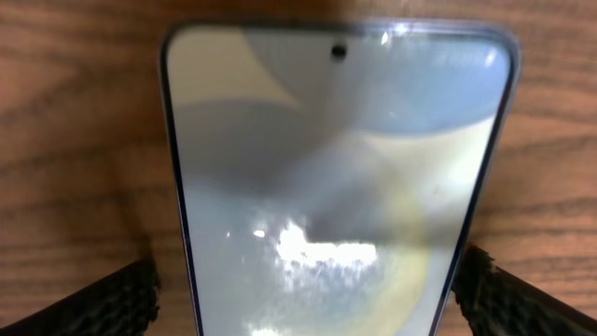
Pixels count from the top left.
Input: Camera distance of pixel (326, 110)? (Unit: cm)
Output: 6.9cm.
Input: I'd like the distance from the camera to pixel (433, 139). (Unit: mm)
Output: 73mm, roughly.
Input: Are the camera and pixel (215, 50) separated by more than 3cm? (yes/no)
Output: Yes
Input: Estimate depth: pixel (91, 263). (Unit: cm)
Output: About 9.3cm.
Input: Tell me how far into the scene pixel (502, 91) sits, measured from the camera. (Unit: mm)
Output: It's about 70mm away.
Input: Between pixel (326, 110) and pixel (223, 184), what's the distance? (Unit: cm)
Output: approx 3.2cm
